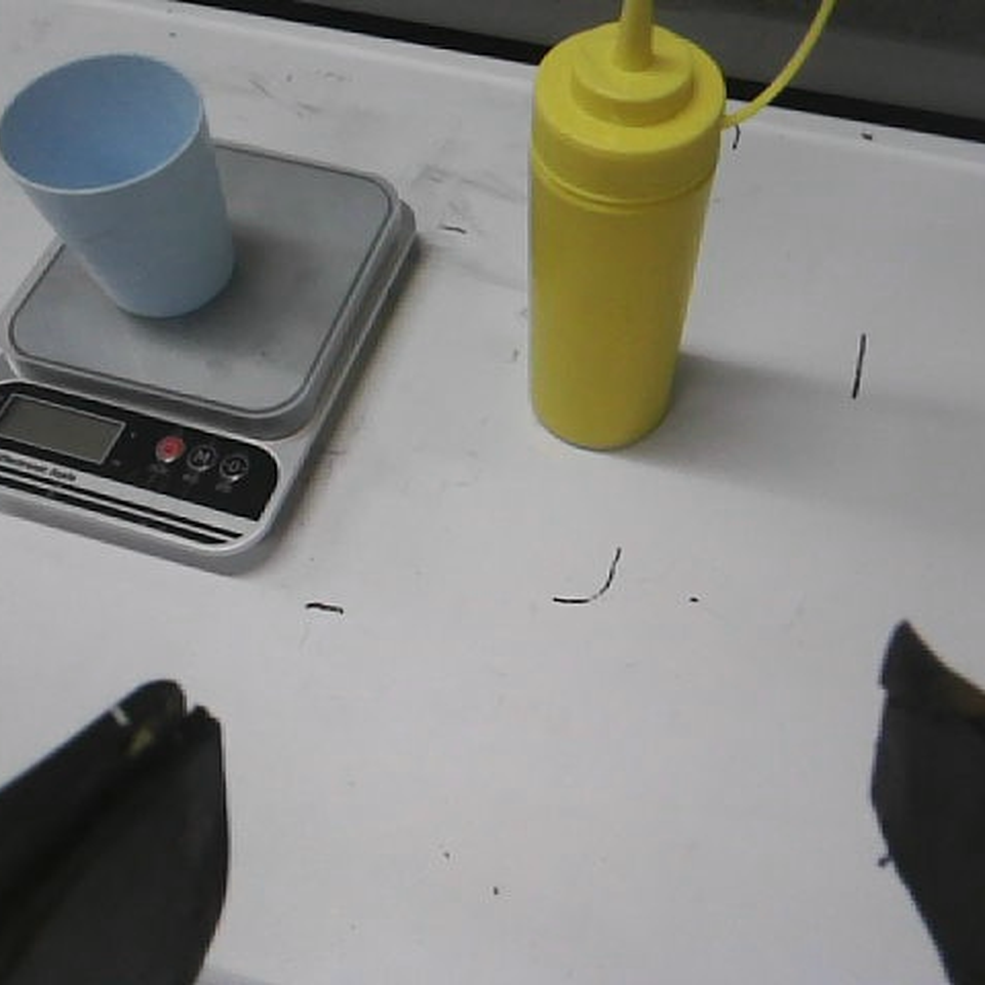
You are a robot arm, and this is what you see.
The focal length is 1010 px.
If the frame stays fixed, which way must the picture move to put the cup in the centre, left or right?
right
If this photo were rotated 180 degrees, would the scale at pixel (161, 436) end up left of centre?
no
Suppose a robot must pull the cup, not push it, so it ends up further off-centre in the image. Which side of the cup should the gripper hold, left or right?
left
